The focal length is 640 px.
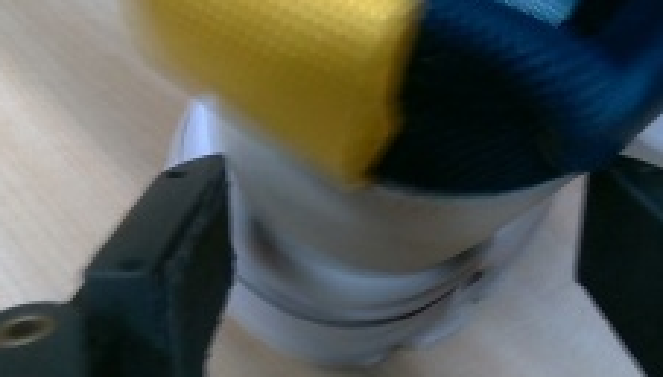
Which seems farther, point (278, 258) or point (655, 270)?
point (278, 258)

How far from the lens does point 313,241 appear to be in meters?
0.093

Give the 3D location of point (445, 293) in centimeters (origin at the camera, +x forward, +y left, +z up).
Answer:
(12.3, -2.2, -2.0)

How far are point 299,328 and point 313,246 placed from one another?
0.038 m

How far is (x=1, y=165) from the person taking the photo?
15.0cm

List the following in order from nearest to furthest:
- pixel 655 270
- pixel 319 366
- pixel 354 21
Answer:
pixel 354 21
pixel 655 270
pixel 319 366

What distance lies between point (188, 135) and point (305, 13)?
9.7 cm

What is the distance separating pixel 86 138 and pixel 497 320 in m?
0.106

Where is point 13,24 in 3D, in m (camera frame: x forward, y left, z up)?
(0.163, 0.081, 0.042)

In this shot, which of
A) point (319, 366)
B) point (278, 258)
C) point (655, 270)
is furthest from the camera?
point (319, 366)

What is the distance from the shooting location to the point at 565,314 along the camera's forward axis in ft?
0.487

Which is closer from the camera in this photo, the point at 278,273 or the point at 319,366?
the point at 278,273

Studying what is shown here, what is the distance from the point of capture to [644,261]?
8.2cm

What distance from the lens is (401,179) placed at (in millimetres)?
83

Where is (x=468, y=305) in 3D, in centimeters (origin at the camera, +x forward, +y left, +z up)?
(14.6, -3.2, -2.7)

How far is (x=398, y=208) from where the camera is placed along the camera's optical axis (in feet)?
0.282

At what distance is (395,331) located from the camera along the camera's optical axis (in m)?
0.134

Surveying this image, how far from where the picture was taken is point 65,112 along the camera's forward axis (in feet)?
0.511

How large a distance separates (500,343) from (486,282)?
0.56 inches

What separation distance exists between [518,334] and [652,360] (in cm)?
6.6

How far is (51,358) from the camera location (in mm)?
61

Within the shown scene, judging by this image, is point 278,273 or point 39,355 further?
point 278,273

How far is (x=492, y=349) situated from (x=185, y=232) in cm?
9.1
